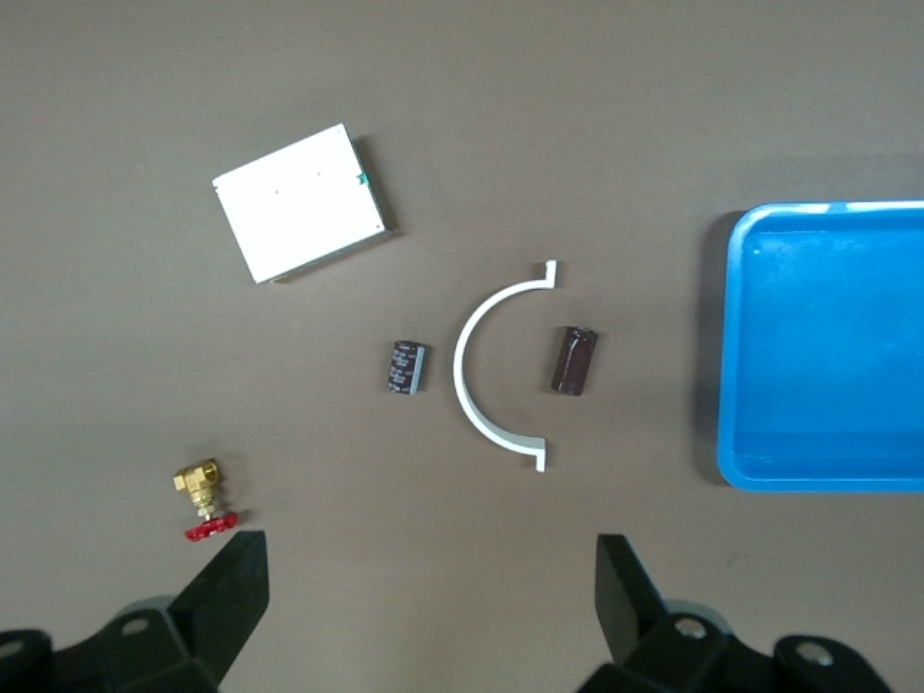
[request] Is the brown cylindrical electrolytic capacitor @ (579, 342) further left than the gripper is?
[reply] no
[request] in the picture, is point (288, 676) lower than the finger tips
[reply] Yes.
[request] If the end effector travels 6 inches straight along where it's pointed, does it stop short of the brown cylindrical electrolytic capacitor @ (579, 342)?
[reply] yes
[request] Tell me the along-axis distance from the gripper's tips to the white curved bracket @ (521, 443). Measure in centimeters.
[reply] The white curved bracket @ (521, 443): 36.9 centimeters.
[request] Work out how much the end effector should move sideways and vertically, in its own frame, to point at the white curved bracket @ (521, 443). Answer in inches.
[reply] It's 2.5 inches right and 2.3 inches down.
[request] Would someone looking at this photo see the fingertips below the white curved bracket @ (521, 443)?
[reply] Yes.
